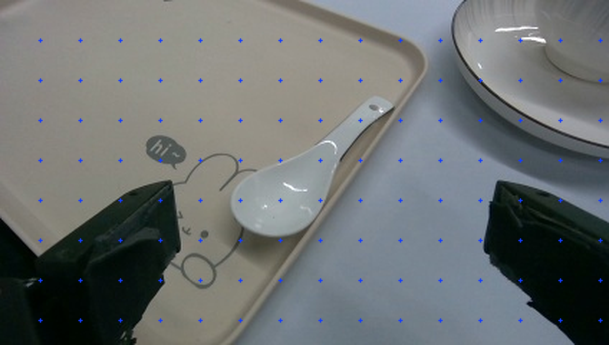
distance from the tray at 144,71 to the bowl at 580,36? approx 12.0 inches
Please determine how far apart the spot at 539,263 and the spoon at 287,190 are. Roughly 4.8 inches.
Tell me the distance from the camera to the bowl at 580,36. Estimated at 7.6 inches.
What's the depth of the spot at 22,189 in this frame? Close to 7.6 inches.
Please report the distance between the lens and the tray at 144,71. About 9.9 inches from the camera.
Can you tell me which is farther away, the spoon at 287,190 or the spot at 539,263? The spoon at 287,190 is more distant.
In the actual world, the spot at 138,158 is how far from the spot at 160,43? They're about 4.9 inches apart.
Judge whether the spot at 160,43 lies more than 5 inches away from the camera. Yes.
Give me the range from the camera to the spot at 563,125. The depth is 8.2 inches.
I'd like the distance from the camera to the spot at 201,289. Estimated at 6.3 inches.
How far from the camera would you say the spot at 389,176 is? Depth: 7.7 inches.
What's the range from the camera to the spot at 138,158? 8.0 inches.
